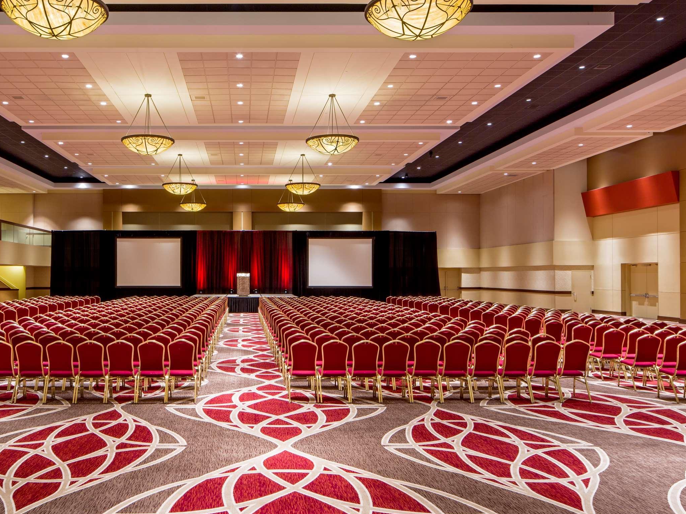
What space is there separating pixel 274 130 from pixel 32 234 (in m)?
13.2

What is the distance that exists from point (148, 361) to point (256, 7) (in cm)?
650

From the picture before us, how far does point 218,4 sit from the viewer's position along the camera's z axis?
900 cm

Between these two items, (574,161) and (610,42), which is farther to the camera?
(574,161)

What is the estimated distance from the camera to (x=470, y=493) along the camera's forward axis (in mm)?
3996

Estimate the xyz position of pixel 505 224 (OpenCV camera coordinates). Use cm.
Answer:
(703, -145, 2639)

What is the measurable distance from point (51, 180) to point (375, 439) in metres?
24.1

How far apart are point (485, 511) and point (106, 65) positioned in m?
9.44

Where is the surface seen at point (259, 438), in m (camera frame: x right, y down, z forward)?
(-0.82, 1.72, 5.04)

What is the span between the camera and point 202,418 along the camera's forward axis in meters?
5.63

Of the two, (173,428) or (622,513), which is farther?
(173,428)

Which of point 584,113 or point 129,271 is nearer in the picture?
point 584,113

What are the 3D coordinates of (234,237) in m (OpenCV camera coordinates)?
(-5.45, -0.94, 26.04)

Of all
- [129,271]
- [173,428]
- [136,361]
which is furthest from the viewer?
[129,271]

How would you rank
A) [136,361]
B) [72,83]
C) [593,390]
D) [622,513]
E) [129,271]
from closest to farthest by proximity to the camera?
[622,513] → [136,361] → [593,390] → [72,83] → [129,271]

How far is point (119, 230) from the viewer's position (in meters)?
24.7

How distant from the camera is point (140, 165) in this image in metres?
19.0

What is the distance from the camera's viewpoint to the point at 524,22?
974 cm

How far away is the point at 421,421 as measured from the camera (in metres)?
5.95

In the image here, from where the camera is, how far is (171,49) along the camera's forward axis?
352 inches

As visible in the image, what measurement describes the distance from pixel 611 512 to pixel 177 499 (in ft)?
9.27

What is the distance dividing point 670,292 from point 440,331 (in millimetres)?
13222

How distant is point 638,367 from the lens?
8.66 metres
